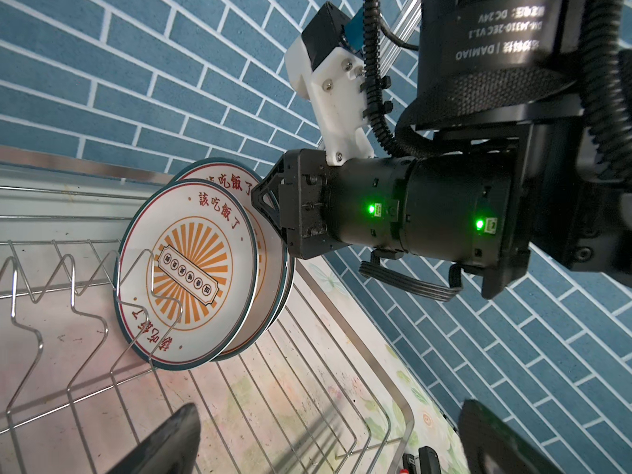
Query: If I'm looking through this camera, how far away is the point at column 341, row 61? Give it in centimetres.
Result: 18.0 centimetres
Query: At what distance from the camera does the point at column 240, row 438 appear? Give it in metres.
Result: 0.284 metres
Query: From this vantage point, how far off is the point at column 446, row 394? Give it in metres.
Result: 0.590 metres
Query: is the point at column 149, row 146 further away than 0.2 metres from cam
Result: Yes
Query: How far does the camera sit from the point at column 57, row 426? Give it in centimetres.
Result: 21.7 centimetres
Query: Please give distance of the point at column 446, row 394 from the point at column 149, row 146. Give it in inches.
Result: 30.8 inches
